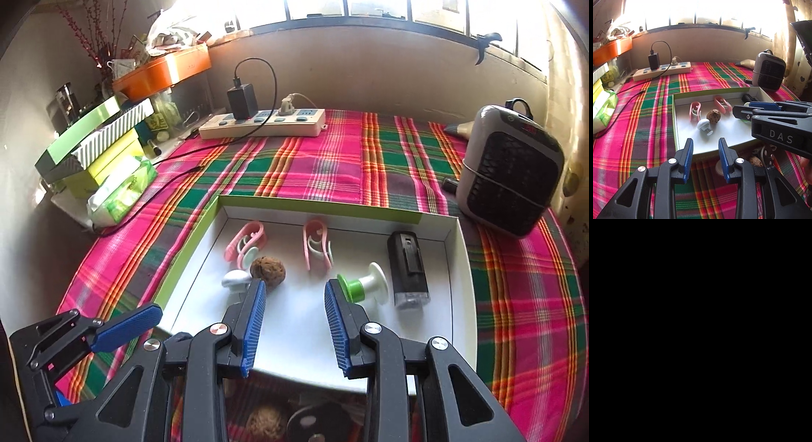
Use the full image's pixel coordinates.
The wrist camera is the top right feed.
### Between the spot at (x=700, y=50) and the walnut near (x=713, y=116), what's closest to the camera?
the walnut near (x=713, y=116)

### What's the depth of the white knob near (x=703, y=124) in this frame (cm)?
18.2 centimetres

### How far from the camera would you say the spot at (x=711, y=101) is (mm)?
259 millimetres

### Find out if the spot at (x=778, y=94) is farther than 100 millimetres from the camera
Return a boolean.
true

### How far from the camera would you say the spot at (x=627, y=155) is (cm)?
14.7 centimetres

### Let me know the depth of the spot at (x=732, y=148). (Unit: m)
0.141 metres

